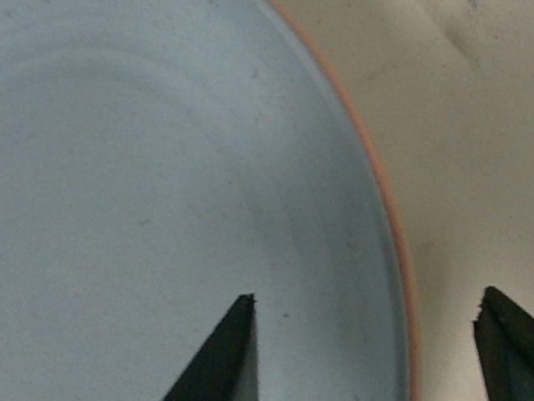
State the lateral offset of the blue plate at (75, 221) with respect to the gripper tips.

Left: 0.074 m.

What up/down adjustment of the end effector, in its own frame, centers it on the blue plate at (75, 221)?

Down: 0.039 m.

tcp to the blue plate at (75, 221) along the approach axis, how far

0.079 m.

